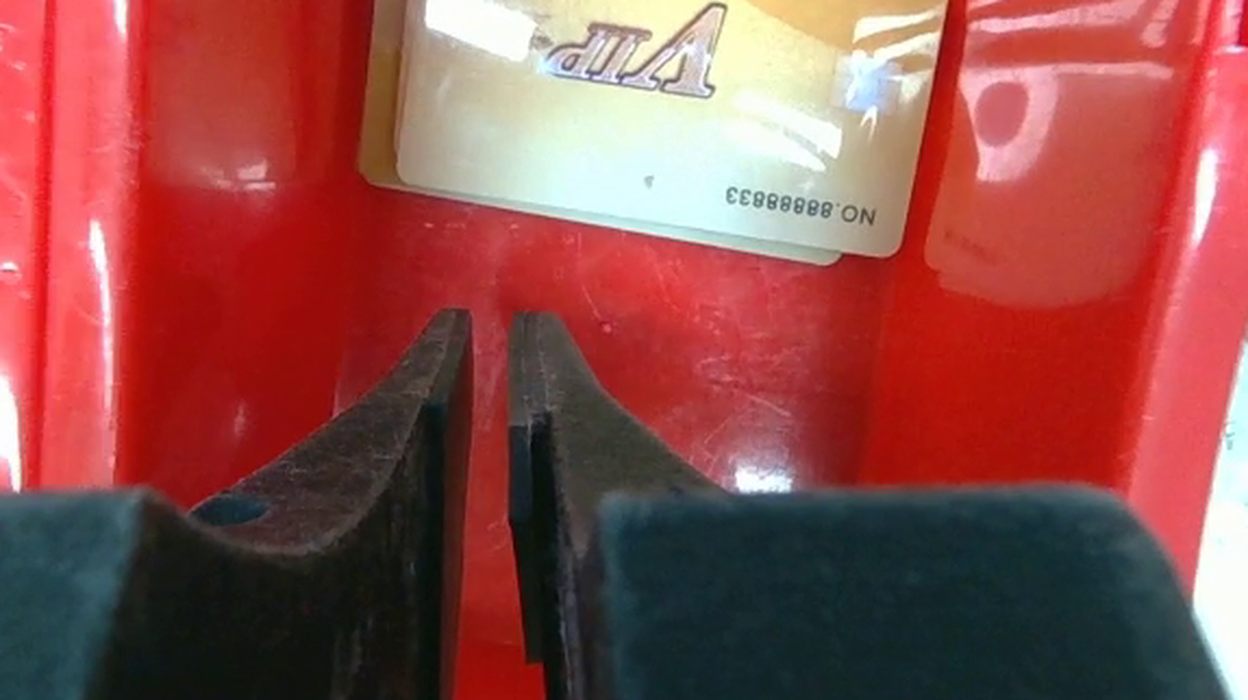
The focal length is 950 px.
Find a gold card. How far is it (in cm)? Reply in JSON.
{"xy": [675, 42], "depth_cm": 15.0}
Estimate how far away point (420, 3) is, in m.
0.156
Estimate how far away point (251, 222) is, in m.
0.127
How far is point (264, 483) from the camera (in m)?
0.081
